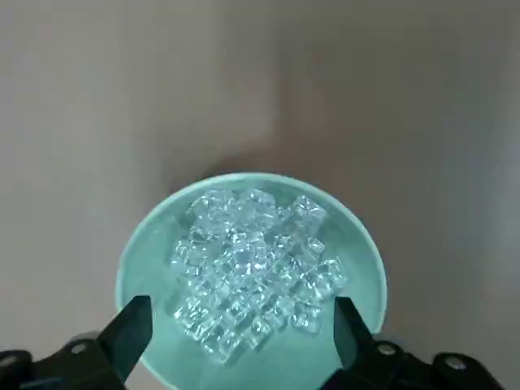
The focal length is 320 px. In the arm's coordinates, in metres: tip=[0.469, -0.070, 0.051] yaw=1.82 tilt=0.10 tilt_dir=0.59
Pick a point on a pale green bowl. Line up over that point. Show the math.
Pale green bowl: at (295, 361)
Where the gripper would land: (246, 268)
Error right in the image ≈ 0.029 m
Error up in the image ≈ -0.054 m
Image right, in the arm's axes = (cos(yaw), sin(yaw)) = (cos(1.82), sin(1.82)) = (-0.247, 0.969)
Image up, in the arm's axes = (-sin(yaw), cos(yaw)) = (-0.969, -0.247)
Move = error right * image right + error up * image up = 0.029 * (-0.247, 0.969) + (-0.054) * (-0.969, -0.247) = (0.045, 0.041) m
Goal = tip + move = (0.469, -0.070) + (0.045, 0.041) = (0.514, -0.029) m
Length of the move = sqrt(0.045^2 + 0.041^2) = 0.061 m
Lined up before the move (within 0.02 m)? 0.061 >= 0.02, so no
